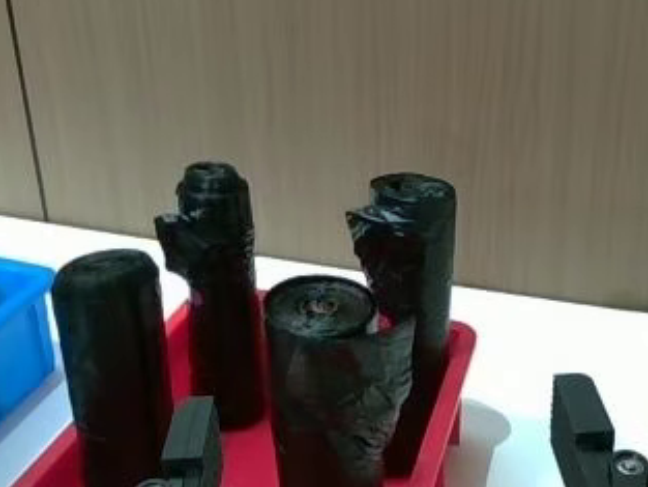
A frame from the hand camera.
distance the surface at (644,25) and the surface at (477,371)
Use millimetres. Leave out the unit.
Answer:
256
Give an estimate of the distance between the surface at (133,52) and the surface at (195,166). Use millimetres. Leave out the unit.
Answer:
254
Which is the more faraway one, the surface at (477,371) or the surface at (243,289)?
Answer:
surface at (477,371)
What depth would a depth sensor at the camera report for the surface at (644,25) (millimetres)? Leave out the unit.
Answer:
514
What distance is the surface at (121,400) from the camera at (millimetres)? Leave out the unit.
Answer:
363
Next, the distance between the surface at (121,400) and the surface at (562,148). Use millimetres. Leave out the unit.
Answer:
358
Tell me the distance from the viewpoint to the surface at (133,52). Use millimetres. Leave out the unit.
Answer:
668
